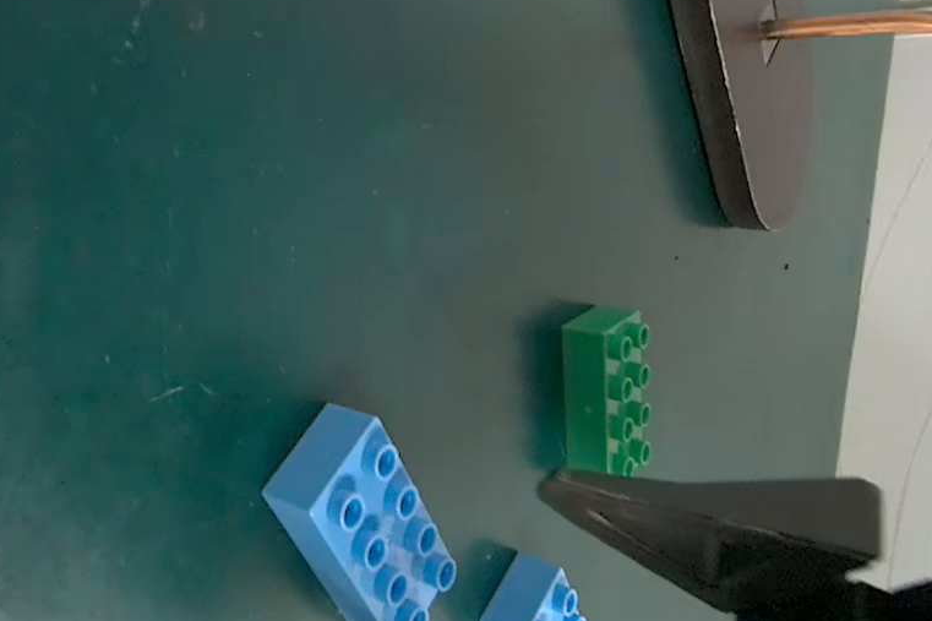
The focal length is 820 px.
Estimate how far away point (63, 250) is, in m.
0.17
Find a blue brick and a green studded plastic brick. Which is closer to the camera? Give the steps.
Blue brick: at (344, 496), depth ≈ 20.9 cm
Green studded plastic brick: at (605, 343), depth ≈ 31.1 cm
Depths: 20.9 < 31.1
Closer to the camera: blue brick
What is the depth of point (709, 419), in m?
0.45
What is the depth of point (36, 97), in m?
0.16
